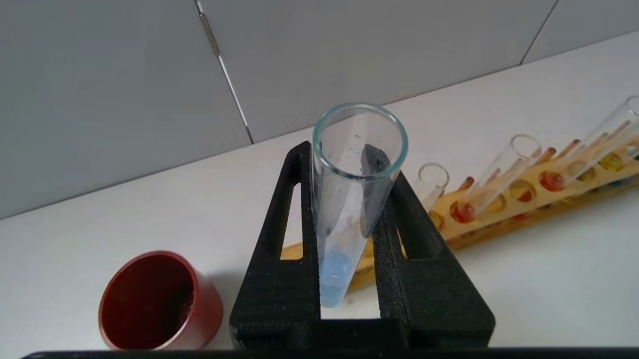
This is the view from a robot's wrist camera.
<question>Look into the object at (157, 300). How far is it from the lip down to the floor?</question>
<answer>9 centimetres</answer>
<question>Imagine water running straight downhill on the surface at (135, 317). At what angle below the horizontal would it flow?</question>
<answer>84°</answer>
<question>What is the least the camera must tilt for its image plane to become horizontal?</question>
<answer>30°</answer>
